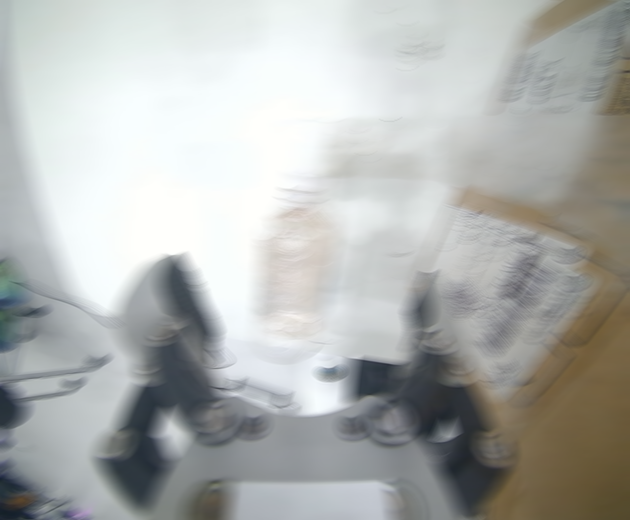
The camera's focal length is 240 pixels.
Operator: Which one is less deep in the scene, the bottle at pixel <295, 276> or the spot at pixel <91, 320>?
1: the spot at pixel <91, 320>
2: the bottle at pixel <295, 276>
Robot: 2
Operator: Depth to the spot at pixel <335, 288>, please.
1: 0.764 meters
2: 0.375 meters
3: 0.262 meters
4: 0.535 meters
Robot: 3
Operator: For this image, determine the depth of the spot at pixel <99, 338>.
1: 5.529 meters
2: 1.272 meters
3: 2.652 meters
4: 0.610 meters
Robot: 2
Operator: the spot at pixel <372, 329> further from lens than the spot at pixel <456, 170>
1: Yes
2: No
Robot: 1
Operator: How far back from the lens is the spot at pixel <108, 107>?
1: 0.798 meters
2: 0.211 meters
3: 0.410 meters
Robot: 2
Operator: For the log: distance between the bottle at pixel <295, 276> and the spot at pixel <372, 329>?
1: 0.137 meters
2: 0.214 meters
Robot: 1
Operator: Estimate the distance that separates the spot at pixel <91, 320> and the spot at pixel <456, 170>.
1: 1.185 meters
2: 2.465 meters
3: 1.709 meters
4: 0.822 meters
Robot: 3
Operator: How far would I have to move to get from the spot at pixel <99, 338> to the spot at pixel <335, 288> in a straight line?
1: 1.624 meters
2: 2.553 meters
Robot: 1
